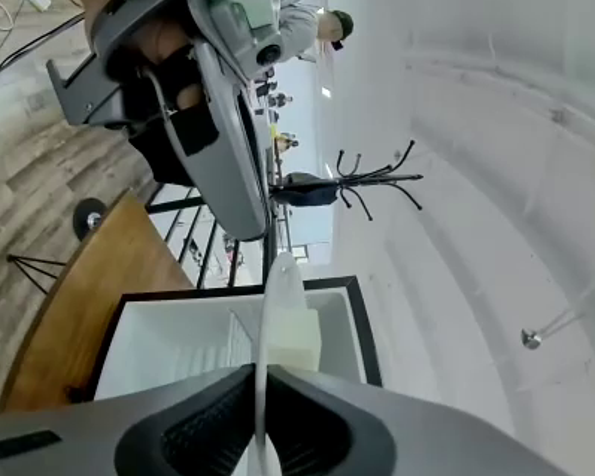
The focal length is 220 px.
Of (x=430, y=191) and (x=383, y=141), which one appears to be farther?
(x=383, y=141)

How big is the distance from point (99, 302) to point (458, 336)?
4.313 metres

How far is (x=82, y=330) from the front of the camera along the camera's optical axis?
30.5cm

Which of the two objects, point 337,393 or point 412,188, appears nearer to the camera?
point 337,393

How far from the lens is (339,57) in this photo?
152.48 inches

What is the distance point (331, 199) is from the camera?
1.141m

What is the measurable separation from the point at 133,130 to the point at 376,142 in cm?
507.3

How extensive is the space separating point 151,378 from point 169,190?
77.87 inches

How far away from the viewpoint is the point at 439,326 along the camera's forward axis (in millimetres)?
3536

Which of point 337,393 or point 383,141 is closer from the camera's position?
point 337,393

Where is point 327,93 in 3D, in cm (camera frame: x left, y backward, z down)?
(-70.5, -441.9, -306.2)

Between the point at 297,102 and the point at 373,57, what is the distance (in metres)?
1.958

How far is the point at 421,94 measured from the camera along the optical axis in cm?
335.4

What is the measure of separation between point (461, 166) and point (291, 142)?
12.307 ft

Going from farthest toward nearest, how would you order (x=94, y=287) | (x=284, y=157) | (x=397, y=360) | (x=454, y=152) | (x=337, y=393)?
(x=284, y=157) > (x=397, y=360) > (x=454, y=152) > (x=94, y=287) > (x=337, y=393)

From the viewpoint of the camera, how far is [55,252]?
2.677ft

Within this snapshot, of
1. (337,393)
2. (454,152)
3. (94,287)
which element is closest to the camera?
(337,393)

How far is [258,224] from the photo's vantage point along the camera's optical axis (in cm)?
12.5

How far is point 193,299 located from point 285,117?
18.573 feet

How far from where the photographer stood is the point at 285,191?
3.620ft

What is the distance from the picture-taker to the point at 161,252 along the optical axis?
64.2 cm

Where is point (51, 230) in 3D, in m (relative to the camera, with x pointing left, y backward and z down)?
(1.326, -0.800, -0.063)

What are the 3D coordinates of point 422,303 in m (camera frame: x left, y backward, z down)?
(-2.376, -3.967, 1.191)
